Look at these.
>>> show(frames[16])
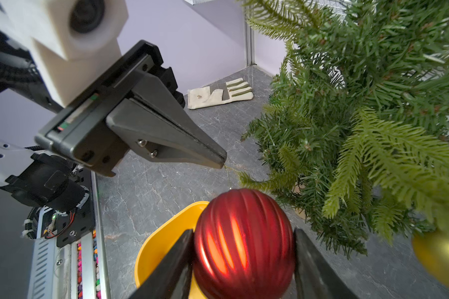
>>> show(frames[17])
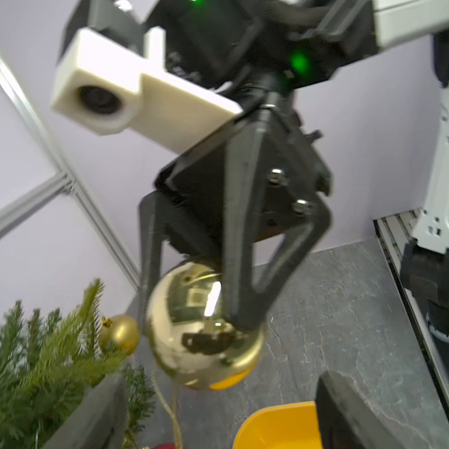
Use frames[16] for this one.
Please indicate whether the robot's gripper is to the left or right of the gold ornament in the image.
left
